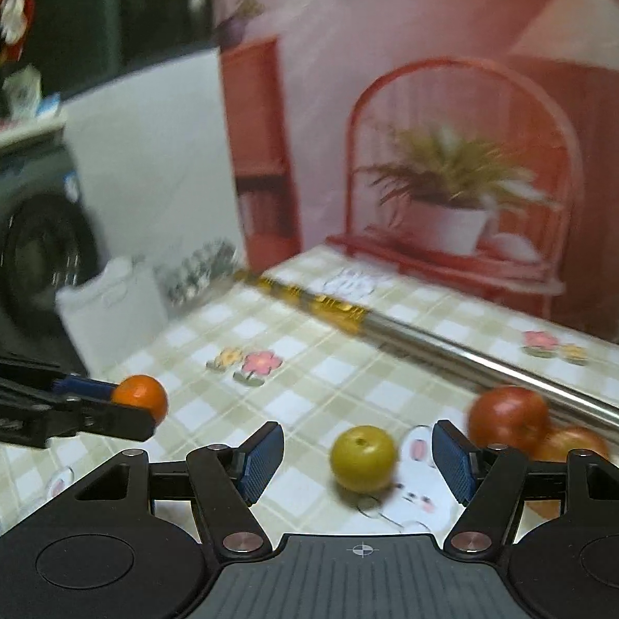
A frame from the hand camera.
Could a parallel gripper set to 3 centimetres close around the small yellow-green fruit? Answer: nope
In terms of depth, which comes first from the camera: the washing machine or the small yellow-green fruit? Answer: the small yellow-green fruit
